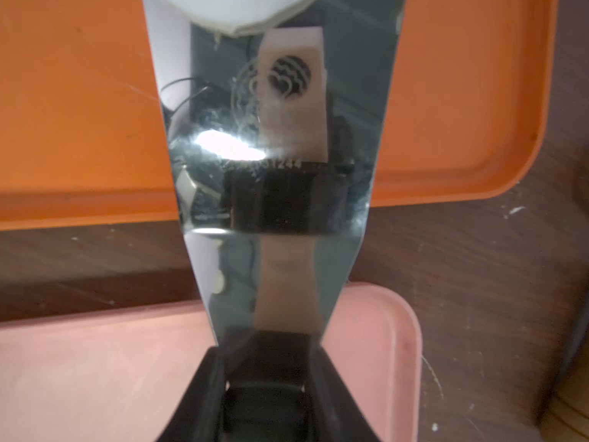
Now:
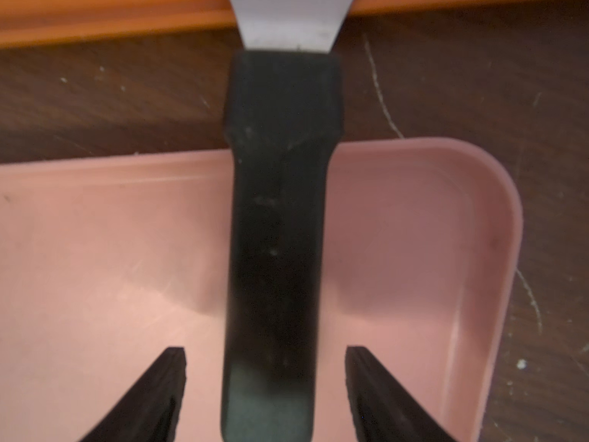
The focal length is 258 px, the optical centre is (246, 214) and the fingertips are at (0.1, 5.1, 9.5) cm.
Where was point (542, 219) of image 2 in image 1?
[434, 321]
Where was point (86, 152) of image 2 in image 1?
[89, 297]
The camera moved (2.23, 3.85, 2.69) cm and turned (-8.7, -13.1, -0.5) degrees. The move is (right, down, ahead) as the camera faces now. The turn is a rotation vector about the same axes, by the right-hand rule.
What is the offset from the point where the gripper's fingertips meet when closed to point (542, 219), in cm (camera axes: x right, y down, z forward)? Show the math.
In image 1: (434, 321)
Lens distortion: small, but non-square pixels can throw off triangulation
Depth by eye ≈ 11.0 cm
Right of the camera = (x - centre x) * depth / focal length = (542 - 246) * 11.0 / 258 = 12.6 cm
Down from the camera = (y - centre y) * depth / focal length = (219 - 214) * 11.0 / 258 = 0.2 cm
Offset = (right, down, depth) - fingertips = (12.6, 0.2, 11.0) - (0.1, 5.1, 9.5) = (12.5, -4.9, 1.5) cm
Would closing now pinch that exact spot? no
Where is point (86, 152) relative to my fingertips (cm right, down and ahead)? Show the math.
In image 1: (89, 297)
Lens distortion: small, but non-square pixels can throw off triangulation
Depth by eye ≈ 10.3 cm
Right of the camera ≈ -6.5 cm
Down from the camera ≈ -2.3 cm
Offset = (right, down, depth) - fingertips = (-6.5, -2.3, 10.3) - (0.1, 5.1, 9.5) = (-6.6, -7.4, 0.8) cm
Would closing now pinch that exact spot? no
